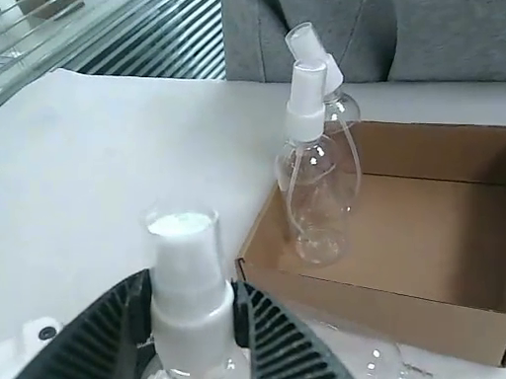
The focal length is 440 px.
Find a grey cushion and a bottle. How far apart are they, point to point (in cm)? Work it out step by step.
Grey cushion: pixel (457, 35), depth ≈ 35.4 cm
Bottle: pixel (309, 172), depth ≈ 27.4 cm
Offset in the image plane ≈ 17.9 cm
Depth offset = 35.4 − 27.4 = 8.0 cm
Straight-line distance = √(offset in the image plane² + depth offset²) = √(17.9² + 8.0²) = 19.6 cm
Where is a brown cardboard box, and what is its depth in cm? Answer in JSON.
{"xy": [428, 271], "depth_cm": 30.0}
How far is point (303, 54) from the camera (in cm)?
26.7
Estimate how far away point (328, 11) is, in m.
0.41
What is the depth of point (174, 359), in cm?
13.1
